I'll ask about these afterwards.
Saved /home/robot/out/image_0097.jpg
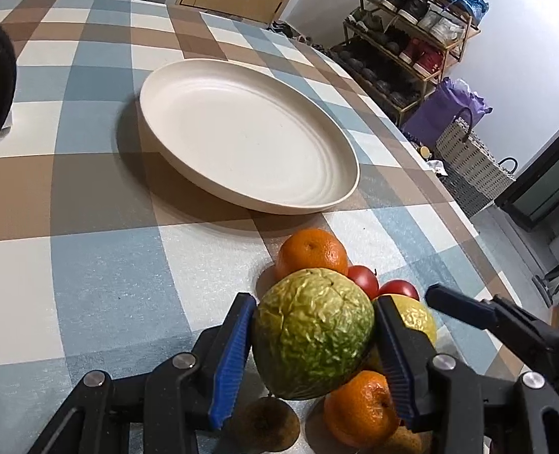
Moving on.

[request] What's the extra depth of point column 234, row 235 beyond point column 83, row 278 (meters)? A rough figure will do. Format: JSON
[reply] {"answer_m": 0.06}
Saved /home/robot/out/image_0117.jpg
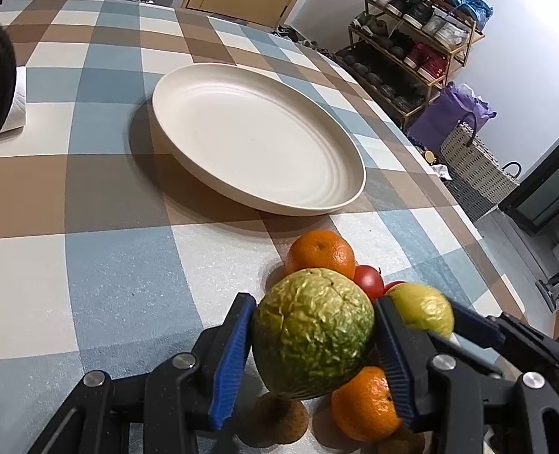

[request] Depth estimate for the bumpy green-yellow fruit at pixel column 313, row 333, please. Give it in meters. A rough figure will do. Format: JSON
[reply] {"answer_m": 0.09}
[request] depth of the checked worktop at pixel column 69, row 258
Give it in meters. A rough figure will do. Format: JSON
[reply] {"answer_m": 0.14}
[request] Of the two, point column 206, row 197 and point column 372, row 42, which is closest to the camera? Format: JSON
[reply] {"answer": "point column 206, row 197"}
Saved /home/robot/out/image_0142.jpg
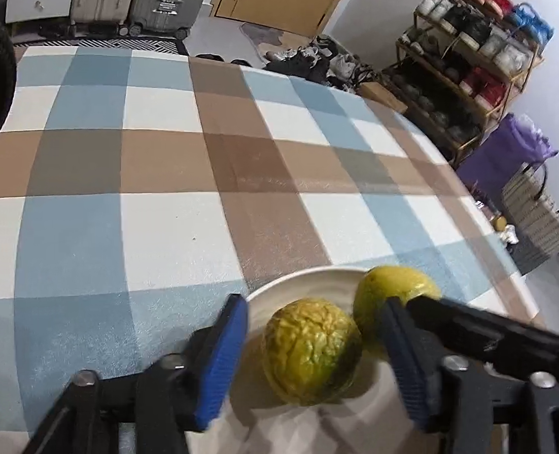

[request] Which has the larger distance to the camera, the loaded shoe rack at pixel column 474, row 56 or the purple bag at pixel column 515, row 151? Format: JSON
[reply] {"answer": "loaded shoe rack"}
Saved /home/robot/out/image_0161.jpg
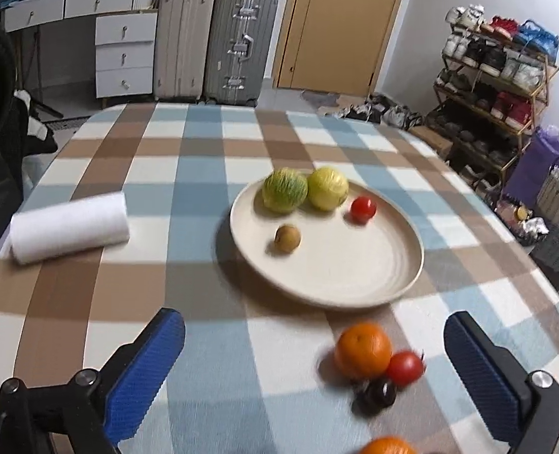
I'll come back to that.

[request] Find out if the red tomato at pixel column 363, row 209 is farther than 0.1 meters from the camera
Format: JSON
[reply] {"answer": true}
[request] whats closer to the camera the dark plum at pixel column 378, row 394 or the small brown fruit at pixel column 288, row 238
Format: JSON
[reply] {"answer": "dark plum"}
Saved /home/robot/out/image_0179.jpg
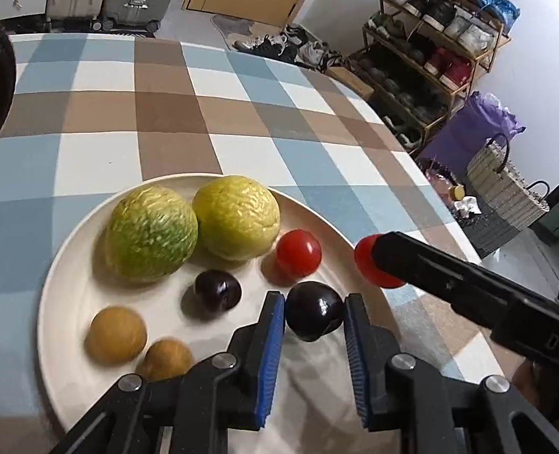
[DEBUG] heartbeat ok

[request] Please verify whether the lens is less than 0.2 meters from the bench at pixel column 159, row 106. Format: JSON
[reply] {"answer": false}
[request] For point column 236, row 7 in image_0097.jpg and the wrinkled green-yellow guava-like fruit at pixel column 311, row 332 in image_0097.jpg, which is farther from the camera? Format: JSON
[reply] {"answer": "point column 236, row 7 in image_0097.jpg"}
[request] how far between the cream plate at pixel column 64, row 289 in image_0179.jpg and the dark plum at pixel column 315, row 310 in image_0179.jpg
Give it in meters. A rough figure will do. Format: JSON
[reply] {"answer_m": 0.12}
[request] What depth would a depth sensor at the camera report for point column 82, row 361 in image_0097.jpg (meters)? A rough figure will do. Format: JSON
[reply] {"answer_m": 0.11}
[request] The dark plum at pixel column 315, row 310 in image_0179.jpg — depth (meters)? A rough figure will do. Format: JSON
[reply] {"answer_m": 0.12}
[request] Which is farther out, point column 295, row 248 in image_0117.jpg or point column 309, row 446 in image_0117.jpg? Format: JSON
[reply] {"answer": "point column 295, row 248 in image_0117.jpg"}
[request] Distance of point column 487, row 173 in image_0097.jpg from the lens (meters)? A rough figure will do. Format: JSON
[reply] {"answer_m": 0.99}
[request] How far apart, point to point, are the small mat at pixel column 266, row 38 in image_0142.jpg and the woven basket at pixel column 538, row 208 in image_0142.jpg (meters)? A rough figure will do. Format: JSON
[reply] {"answer_m": 1.93}
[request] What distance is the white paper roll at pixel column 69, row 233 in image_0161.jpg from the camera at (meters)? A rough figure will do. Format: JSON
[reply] {"answer_m": 0.24}
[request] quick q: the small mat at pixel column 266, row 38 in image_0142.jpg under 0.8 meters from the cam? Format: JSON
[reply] {"answer": false}
